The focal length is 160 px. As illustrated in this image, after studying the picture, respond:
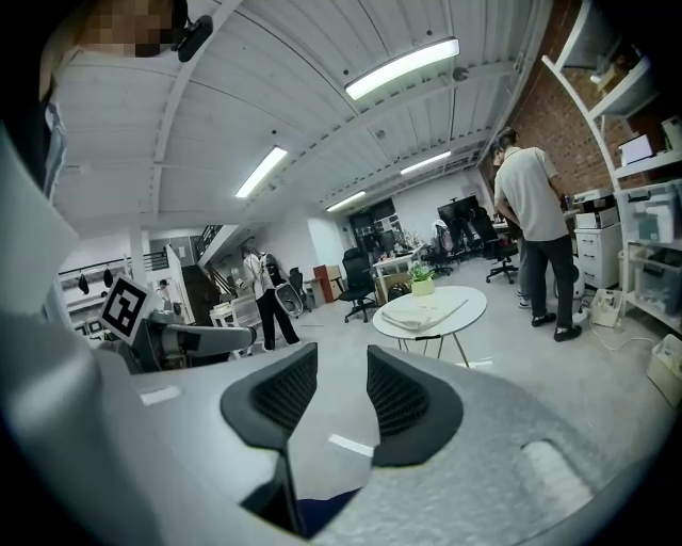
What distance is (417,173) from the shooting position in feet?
12.715

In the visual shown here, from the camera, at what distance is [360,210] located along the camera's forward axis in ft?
15.934

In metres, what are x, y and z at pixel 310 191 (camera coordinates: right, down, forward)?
(-0.778, -1.903, 3.724)

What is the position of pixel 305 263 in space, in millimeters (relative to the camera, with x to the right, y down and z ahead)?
(-999, -128, 4302)

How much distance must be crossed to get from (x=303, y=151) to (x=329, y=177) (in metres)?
1.180

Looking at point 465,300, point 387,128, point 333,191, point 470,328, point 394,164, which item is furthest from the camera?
point 333,191

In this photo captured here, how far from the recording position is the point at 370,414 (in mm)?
792

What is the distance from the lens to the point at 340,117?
1751 millimetres

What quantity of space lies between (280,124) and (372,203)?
3543 mm

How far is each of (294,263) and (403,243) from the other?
2.921 metres

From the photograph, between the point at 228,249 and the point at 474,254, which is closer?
the point at 474,254

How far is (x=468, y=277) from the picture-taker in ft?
8.187

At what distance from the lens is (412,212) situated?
449.1cm

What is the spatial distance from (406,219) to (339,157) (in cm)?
283.2

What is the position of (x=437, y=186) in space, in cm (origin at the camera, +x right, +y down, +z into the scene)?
(278.9, -242.1, 404.2)

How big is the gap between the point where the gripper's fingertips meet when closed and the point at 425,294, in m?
0.791

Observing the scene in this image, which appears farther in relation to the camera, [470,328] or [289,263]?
[289,263]

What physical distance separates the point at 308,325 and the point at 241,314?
118.8cm

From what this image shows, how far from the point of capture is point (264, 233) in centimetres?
480.0

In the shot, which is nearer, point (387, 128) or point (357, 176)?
point (387, 128)

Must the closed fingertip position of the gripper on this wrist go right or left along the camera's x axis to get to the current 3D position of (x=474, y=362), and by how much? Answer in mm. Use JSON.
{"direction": "right", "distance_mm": 938}

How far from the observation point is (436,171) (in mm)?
3871

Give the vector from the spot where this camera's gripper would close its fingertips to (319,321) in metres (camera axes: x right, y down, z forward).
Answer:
(-0.417, 0.919, 2.765)

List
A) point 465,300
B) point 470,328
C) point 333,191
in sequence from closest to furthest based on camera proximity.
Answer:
point 465,300
point 470,328
point 333,191

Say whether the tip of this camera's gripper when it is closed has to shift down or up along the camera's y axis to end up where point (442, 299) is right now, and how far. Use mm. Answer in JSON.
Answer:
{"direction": "down", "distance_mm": 81}

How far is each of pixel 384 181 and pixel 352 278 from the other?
10.625 ft

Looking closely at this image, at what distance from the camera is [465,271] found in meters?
2.901
